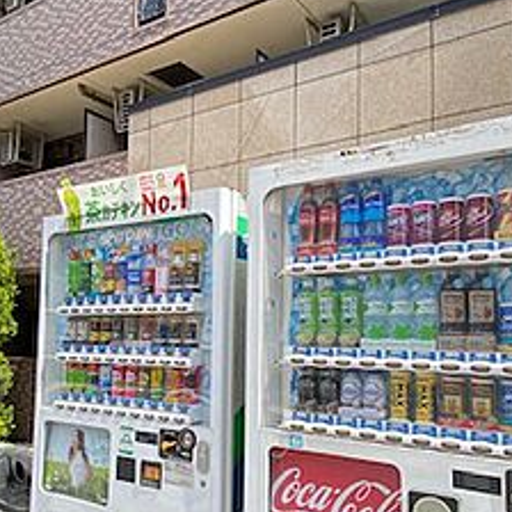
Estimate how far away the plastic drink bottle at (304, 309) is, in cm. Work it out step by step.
Edges: (305, 280), (304, 348)
Physical span ≈ 29.5 cm
Span in pixels = √((305 - 304)² + (348 - 280)²) = 68 px
Focal length ≈ 620 px
Depth = focal length × physical span / span in pixels = 620 × 29.5 / 68 = 269.0 cm
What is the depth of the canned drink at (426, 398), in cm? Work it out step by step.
Edges: (425, 371), (425, 424)
Physical span ≈ 19.6 cm
Span in pixels = 424 - 371 = 53 px
Depth = focal length × physical span / span in pixels = 620 × 19.6 / 53 = 229.3 cm
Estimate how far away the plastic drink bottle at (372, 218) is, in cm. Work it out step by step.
Edges: (373, 180), (373, 249)
Physical span ≈ 28.1 cm
Span in pixels = 249 - 180 = 69 px
Depth = focal length × physical span / span in pixels = 620 × 28.1 / 69 = 252.5 cm
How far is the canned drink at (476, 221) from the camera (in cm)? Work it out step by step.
Edges: (479, 192), (477, 244)
Physical span ≈ 18.6 cm
Span in pixels = √((479 - 477)² + (244 - 192)²) = 52 px
Depth = focal length × physical span / span in pixels = 620 × 18.6 / 52 = 221.8 cm
